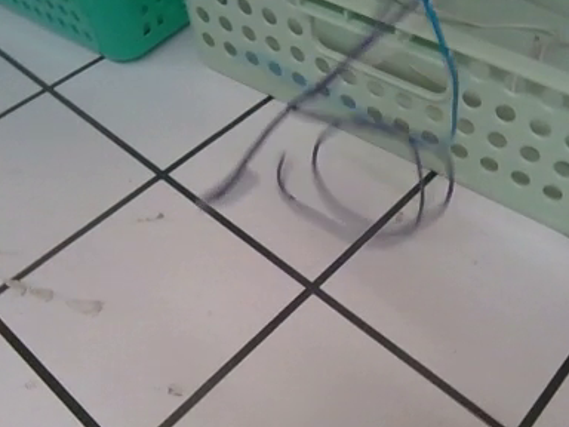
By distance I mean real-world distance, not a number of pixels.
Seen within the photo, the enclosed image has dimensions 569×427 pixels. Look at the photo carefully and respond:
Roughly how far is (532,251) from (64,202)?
21.9 centimetres

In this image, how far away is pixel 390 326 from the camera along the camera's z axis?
0.235 metres

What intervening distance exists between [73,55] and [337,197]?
190 millimetres

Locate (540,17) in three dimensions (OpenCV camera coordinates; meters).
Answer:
(0.158, -0.121, 0.365)

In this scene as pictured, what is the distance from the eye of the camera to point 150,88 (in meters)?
0.338

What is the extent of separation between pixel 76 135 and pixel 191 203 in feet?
0.267

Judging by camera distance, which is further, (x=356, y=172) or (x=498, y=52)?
(x=356, y=172)

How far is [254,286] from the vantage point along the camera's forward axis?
251 millimetres

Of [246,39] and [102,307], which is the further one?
[246,39]

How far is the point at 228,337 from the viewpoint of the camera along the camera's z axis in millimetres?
235

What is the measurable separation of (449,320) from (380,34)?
0.390ft

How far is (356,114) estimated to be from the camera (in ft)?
0.960

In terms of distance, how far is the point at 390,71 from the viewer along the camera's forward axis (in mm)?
258

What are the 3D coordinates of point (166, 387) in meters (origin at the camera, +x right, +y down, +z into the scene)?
(-0.045, 0.067, 0.222)

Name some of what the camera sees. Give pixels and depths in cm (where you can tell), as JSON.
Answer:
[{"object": "blue strand", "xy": [436, 27]}, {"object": "pale green basket", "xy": [538, 146], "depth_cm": 23.4}]

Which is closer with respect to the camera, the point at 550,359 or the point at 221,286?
the point at 550,359

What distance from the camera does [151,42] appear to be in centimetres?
35.0

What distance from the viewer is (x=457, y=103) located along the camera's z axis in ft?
0.805
